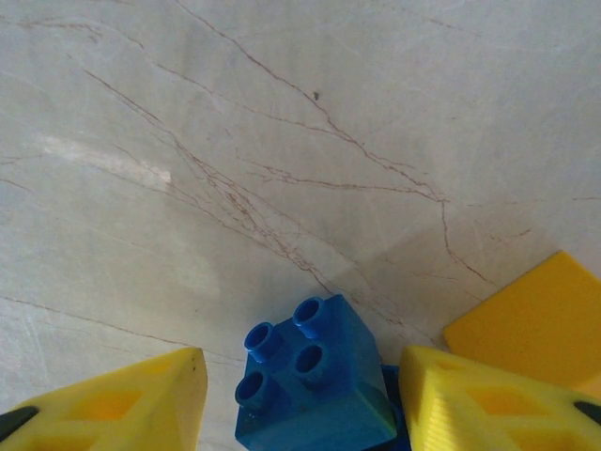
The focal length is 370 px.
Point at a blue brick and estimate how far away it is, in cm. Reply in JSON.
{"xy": [315, 376], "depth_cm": 8.1}
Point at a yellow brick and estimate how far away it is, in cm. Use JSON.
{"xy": [531, 324], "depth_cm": 8.9}
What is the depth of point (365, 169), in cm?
8.4
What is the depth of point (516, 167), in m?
0.084
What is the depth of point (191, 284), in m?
0.100
